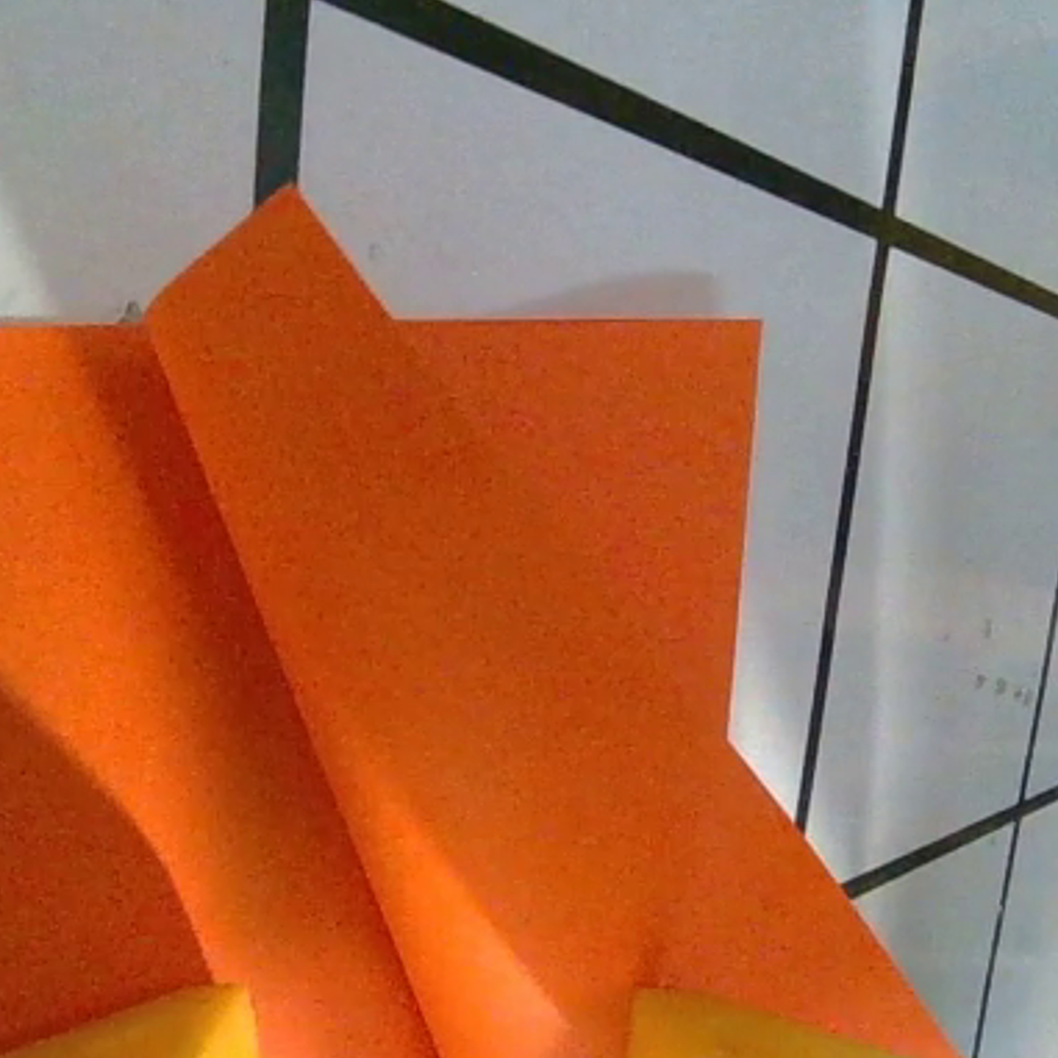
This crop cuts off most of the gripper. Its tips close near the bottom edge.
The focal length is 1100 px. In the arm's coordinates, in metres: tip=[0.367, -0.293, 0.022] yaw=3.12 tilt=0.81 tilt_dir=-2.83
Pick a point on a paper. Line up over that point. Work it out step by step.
Paper: pixel (454, 662)
Going straight down, the gripper lands at: (425, 1033)
Gap right in the picture ≈ 0.000 m
Gap up in the picture ≈ 0.033 m
Picture right, in the arm's axes = (cos(yaw), sin(yaw)) = (cos(3.12), sin(3.12)) = (-1.000, 0.022)
Picture up, in the arm's axes = (-sin(yaw), cos(yaw)) = (-0.022, -1.000)
Move = gap right · picture right + gap up · picture up = 0.000 · (-1.000, 0.022) + 0.033 · (-0.022, -1.000) = (-0.001, -0.033) m
Goal = tip + move = (0.367, -0.293) + (-0.001, -0.033) = (0.366, -0.326) m
Distance to move = √((-0.001)² + (-0.033)²) = 0.033 m
Lined up before the move (within 0.02 m)? 0.033 ≥ 0.02, so no
